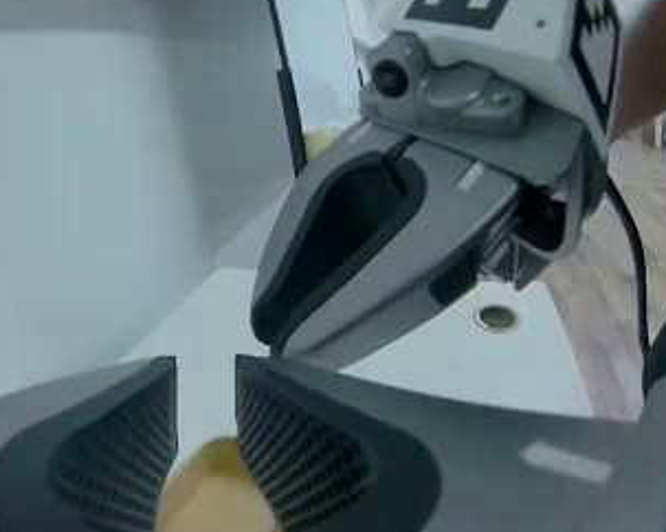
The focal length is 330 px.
> Quick one: depth of the spot at pixel (102, 58)? (in inches) Reply in plain English.
The depth of the spot at pixel (102, 58) is 19.7 inches.
> Quick one: depth of the spot at pixel (337, 100)? (in inches) Reply in plain English.
The depth of the spot at pixel (337, 100) is 45.9 inches.
> Quick one: depth of the spot at pixel (14, 300)? (in inches) Reply in plain English.
The depth of the spot at pixel (14, 300) is 15.6 inches.
> Quick one: depth of the spot at pixel (343, 3)? (in inches) Reply in plain English.
The depth of the spot at pixel (343, 3) is 58.0 inches.
> Quick one: depth of the spot at pixel (511, 133)? (in inches) Reply in plain English.
The depth of the spot at pixel (511, 133) is 4.5 inches.
> Quick one: depth of the spot at pixel (143, 97)? (in inches) Reply in plain English.
The depth of the spot at pixel (143, 97) is 25.2 inches.
> Not the pixel distance, the real one: how far is the spot at pixel (337, 100) from the spot at pixel (102, 58)? (in inches) Reply in plain English.
The vector from the spot at pixel (337, 100) to the spot at pixel (102, 58) has a length of 33.9 inches.
> Does the spot at pixel (379, 152) lie beyond 7 inches of the camera?
no
